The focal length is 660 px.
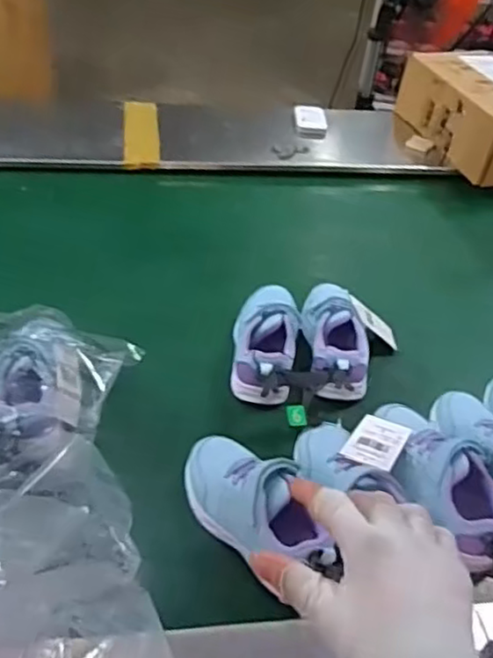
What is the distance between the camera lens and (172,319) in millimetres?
1142

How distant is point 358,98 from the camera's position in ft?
5.649

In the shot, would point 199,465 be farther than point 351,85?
No

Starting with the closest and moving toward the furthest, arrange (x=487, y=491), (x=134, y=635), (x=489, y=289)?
(x=134, y=635) → (x=487, y=491) → (x=489, y=289)

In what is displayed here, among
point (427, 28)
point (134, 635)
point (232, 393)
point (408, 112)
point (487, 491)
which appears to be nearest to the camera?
point (134, 635)

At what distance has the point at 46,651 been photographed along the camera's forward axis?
0.467m

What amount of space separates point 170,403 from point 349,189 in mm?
590

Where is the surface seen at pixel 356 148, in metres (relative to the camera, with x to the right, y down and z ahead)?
(0.200, -0.331, 1.190)

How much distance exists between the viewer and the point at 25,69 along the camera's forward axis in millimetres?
2316

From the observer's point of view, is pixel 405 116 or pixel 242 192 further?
pixel 405 116

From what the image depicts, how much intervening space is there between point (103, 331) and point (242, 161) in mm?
373

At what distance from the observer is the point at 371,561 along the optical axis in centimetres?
38.4

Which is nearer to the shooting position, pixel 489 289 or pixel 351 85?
pixel 489 289

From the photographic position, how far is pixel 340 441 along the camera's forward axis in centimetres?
64.5

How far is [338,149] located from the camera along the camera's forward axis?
3.847 ft

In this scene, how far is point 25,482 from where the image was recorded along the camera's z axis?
534mm

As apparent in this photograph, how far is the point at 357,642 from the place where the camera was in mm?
369

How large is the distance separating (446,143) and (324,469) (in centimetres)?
77.6

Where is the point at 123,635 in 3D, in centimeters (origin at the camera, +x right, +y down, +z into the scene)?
(-9.0, 22.3, 48.9)

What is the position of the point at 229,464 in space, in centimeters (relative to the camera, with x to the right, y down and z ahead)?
(-1.6, 12.5, 61.7)

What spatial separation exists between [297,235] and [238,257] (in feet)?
0.360

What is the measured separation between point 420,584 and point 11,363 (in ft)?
1.490

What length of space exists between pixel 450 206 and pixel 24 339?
76.1 cm
